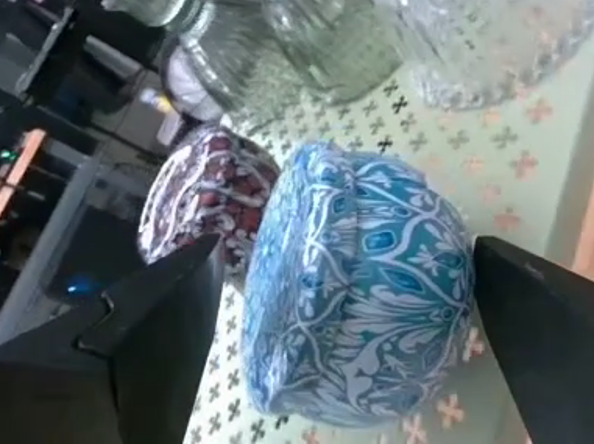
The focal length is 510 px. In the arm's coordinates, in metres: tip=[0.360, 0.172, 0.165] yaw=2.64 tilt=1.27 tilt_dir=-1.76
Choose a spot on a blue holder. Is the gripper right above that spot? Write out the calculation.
Blue holder: at (357, 285)
Spot straight below the gripper: (346, 257)
Gap right in the image ≈ 0.010 m
Gap up in the image ≈ -0.015 m
Image right, in the arm's axes = (cos(yaw), sin(yaw)) = (cos(2.64), sin(2.64)) = (-0.877, 0.481)
Image up, in the arm's axes = (-sin(yaw), cos(yaw)) = (-0.481, -0.877)
Move = gap right × image right + gap up × image up = 0.010 × (-0.877, 0.481) + (-0.015) × (-0.481, -0.877) = (-0.002, 0.018) m
Goal = tip + move = (0.360, 0.172) + (-0.002, 0.018) = (0.358, 0.190) m
Length of the move = √((-0.002)² + 0.018²) = 0.018 m
Lined up (within 0.02 m)? 0.018 < 0.02, so yes
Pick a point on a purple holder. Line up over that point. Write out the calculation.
Purple holder: at (198, 190)
Spot straight below the gripper: (346, 257)
Gap right in the image ≈ -0.067 m
Gap up in the image ≈ 0.065 m
Image right, in the arm's axes = (cos(yaw), sin(yaw)) = (cos(2.64), sin(2.64)) = (-0.877, 0.481)
Image up, in the arm's axes = (-sin(yaw), cos(yaw)) = (-0.481, -0.877)
Move = gap right × image right + gap up × image up = -0.067 × (-0.877, 0.481) + 0.065 × (-0.481, -0.877) = (0.027, -0.089) m
Goal = tip + move = (0.360, 0.172) + (0.027, -0.089) = (0.387, 0.083) m
Length of the move = √(0.027² + (-0.089)²) = 0.093 m
Lined up before the move (within 0.02 m)? 0.093 ≥ 0.02, so no
